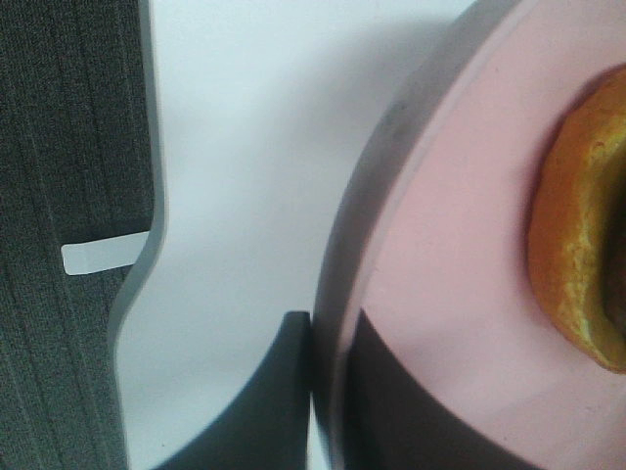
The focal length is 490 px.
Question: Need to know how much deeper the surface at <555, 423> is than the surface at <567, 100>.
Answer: About 3.0 centimeters.

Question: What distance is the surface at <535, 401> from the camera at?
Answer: About 15.6 centimeters.

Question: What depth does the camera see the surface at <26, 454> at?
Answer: About 106.1 centimeters.

